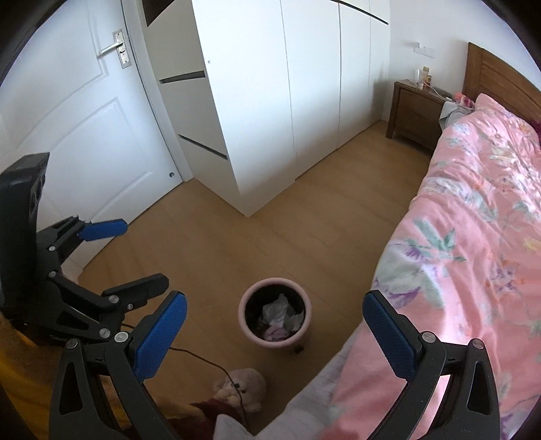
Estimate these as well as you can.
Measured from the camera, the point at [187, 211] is 105.2 centimeters away.
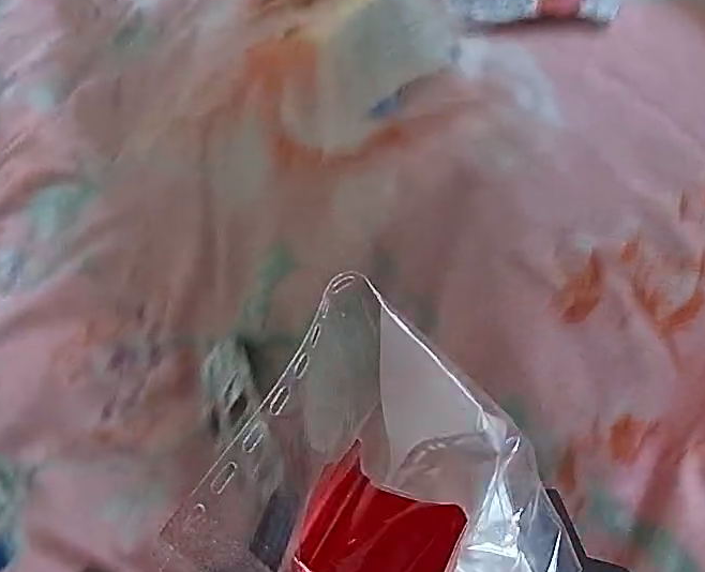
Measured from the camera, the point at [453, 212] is 19.6 centimeters away.
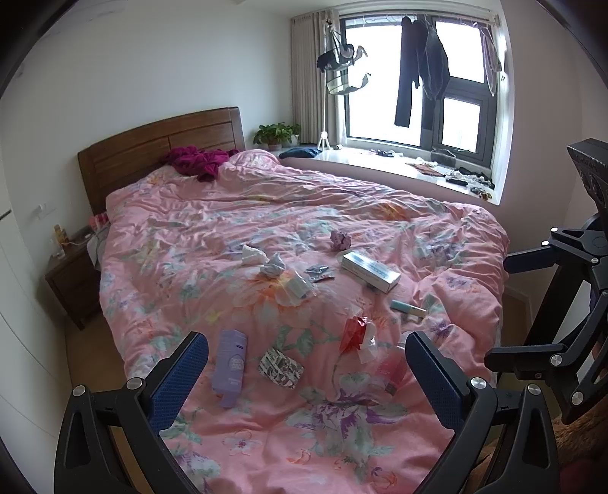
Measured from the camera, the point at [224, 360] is 37.1 centimeters away.
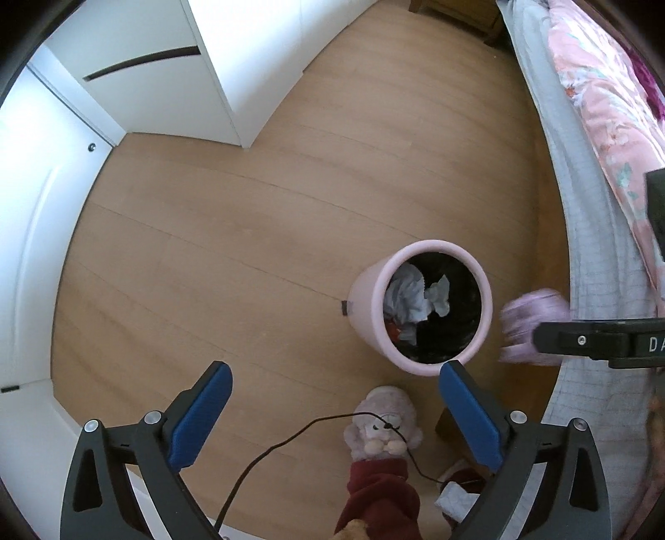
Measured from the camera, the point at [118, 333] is 49.8 centimeters away.
